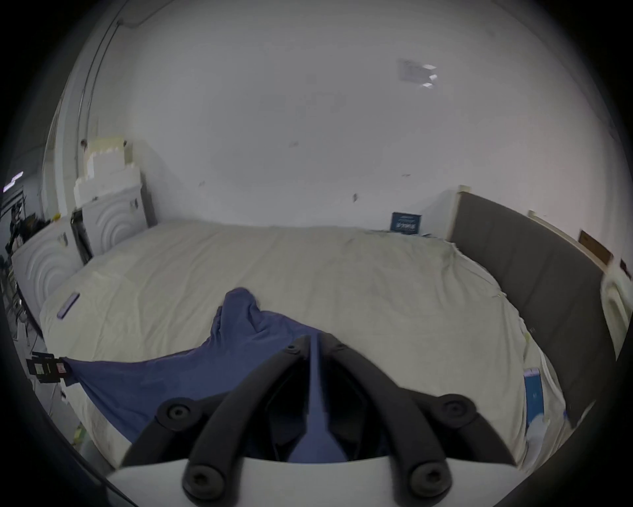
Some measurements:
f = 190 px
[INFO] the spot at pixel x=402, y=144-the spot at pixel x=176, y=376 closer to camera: spot at pixel x=176, y=376
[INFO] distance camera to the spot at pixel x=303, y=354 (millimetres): 82
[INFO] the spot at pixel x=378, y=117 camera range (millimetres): 768
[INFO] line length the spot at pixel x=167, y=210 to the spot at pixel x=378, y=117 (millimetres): 1601
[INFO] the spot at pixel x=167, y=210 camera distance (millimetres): 1163
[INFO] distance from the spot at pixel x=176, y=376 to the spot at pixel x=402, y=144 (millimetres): 1231
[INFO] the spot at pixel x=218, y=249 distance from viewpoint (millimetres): 745
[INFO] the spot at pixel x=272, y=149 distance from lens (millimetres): 911
